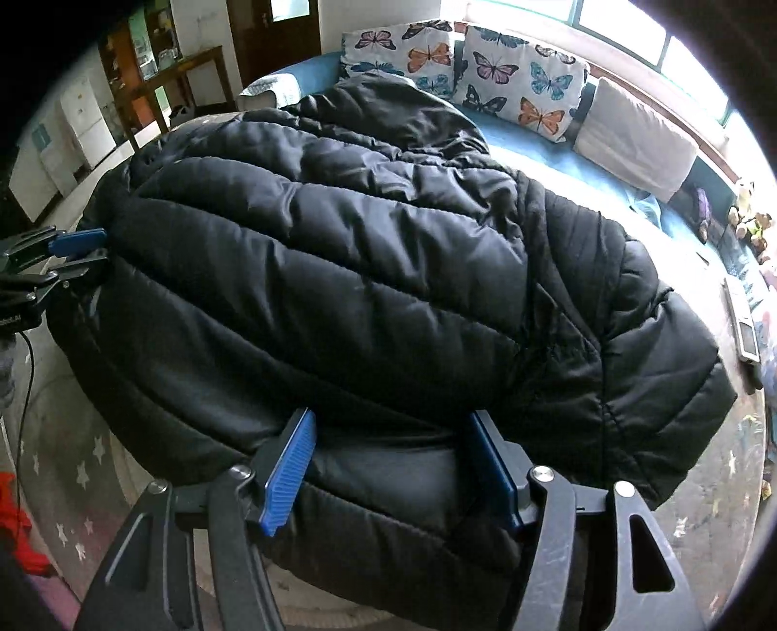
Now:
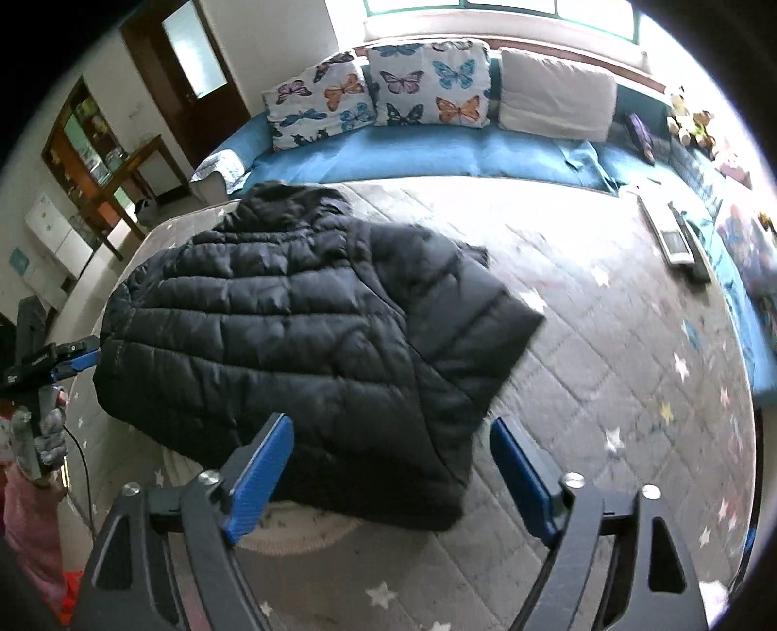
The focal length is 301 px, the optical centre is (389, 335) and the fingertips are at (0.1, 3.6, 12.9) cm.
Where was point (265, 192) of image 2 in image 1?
[382, 86]
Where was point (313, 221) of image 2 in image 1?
[450, 150]
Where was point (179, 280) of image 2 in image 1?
[206, 160]
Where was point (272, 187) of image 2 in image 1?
[395, 84]
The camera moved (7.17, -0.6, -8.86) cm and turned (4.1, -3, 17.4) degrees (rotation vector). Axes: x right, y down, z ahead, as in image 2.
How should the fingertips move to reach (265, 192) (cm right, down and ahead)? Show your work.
Same point in image 1: (382, 86)
Lens distortion: large, but it has little effect on this depth
With the camera's turn undone = (382, 86) rotated by (-4.1, 3, -17.4) degrees = (331, 132)
Parallax in x = 331 - 265 = 66 px
Pixels from centre = 331 - 389 = -58 px
Depth = (focal length · move right - pixels from centre · move ahead) / parallax = (301 · 7.17 - (-58) · (-8.86)) / 66 = (2158.17 - 513.88) / 66 = 1644.29 / 66 = 24.9 cm
Right of the camera ≈ -12.0 cm
Down from the camera ≈ -13.8 cm
Offset = (right, down, depth) - fingertips = (-12.0, -13.8, 24.9) - (0.1, 3.6, 12.9) = (-12.1, -17.4, 12.0) cm
Between the fingers? no
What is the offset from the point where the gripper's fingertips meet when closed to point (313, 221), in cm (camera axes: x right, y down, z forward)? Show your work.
Same point in image 1: (450, 150)
Lens distortion: large, but it has little effect on this depth
With the camera's turn undone = (450, 150) rotated by (-4.1, 3, -17.4) degrees = (410, 166)
Parallax in x = 410 - 313 = 97 px
Pixels from centre = 410 - 389 = 21 px
Depth = (focal length · move right - pixels from centre · move ahead) / parallax = (301 · 7.17 - 21 · (-8.86)) / 97 = (2158.17 - (-186.06)) / 97 = 2344.23 / 97 = 24.2 cm
Right of the camera ≈ -6.6 cm
Down from the camera ≈ -10.0 cm
Offset = (right, down, depth) - fingertips = (-6.6, -10.0, 24.2) - (0.1, 3.6, 12.9) = (-6.7, -13.6, 11.3) cm
Between the fingers? no
